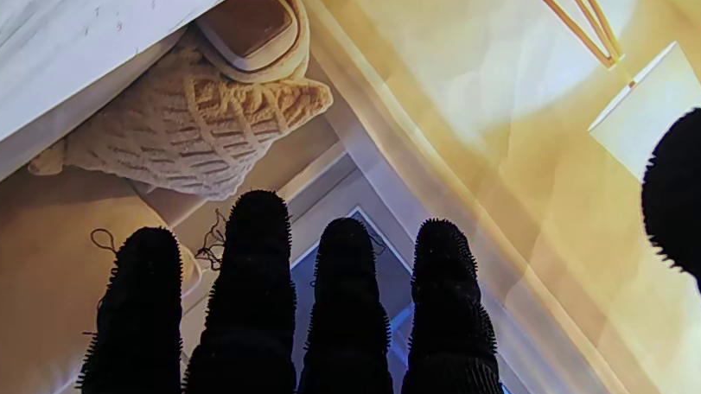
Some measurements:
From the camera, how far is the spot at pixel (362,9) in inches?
23.0 in
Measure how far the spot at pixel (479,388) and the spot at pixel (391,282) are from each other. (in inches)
18.6 in
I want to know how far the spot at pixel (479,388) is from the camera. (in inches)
3.9 in
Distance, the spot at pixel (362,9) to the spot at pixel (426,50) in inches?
3.8 in
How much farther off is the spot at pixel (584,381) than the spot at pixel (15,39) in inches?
14.3 in
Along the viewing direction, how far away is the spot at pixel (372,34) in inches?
23.1 in
